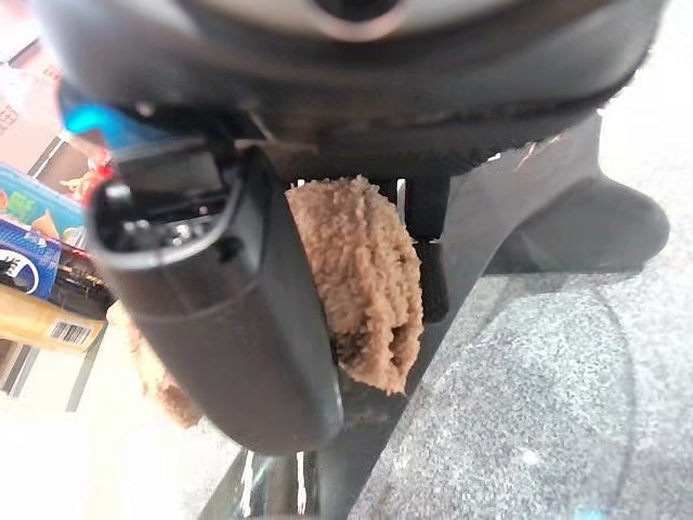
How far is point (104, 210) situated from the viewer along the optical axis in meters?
0.056

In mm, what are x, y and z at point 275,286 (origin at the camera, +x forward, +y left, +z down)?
(62, 13, 3)

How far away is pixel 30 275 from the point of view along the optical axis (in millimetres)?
333

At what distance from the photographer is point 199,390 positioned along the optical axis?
0.071 m

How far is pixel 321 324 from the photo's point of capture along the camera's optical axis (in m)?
0.081

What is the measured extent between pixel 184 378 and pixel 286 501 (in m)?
0.078

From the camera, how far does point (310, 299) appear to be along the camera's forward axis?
0.076 m

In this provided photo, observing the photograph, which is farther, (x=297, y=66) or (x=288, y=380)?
(x=288, y=380)

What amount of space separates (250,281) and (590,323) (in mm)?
465

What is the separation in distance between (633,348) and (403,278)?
1.360ft

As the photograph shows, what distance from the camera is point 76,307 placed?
36.2 cm

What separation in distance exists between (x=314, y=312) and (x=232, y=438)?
0.042 meters

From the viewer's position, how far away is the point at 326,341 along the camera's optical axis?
8.5cm

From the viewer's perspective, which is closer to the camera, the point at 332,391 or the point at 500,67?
the point at 500,67

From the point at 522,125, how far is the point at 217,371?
0.073m

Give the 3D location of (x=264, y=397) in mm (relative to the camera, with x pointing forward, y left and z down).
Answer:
(76, 19, 30)

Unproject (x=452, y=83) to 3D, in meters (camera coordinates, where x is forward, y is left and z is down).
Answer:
(0.047, -0.015, -0.026)

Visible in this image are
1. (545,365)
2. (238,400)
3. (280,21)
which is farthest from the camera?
(545,365)

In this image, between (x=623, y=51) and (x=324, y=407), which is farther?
(x=324, y=407)

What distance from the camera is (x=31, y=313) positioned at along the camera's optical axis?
0.349m

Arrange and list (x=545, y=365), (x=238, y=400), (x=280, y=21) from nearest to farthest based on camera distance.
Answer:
(x=280, y=21), (x=238, y=400), (x=545, y=365)

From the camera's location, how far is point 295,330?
0.071 meters

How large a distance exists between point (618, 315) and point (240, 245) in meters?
0.478
